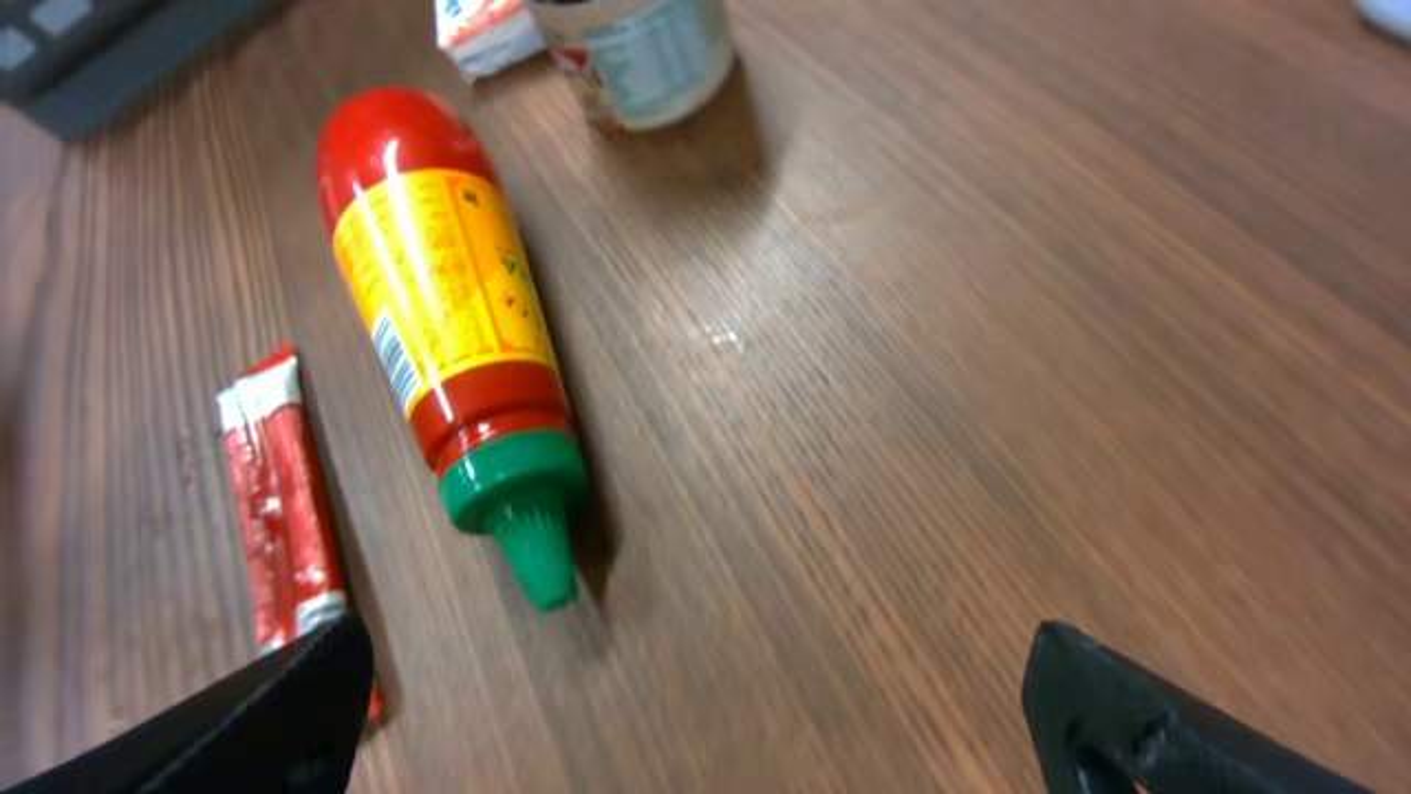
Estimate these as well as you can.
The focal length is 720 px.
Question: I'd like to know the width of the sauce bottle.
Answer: 4.7 cm.

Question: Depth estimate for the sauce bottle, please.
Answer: 20.8 cm.

